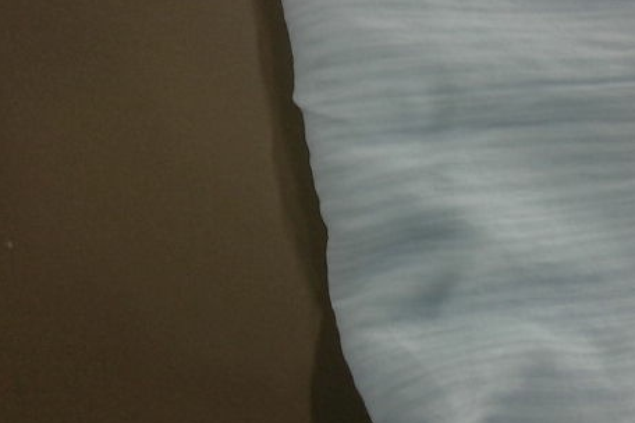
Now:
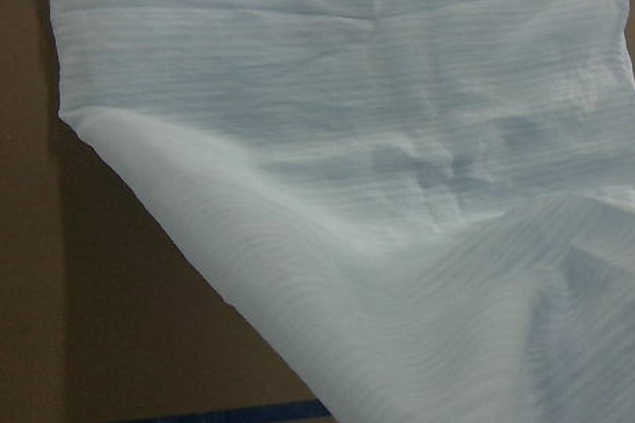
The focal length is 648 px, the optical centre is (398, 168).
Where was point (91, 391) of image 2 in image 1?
out of view
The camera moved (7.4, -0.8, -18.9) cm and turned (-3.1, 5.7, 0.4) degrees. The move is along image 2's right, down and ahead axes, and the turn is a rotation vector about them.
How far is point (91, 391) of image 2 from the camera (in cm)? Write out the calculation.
Match in image 1: out of view, so can't triangulate
Depth by eye: about 31.3 cm
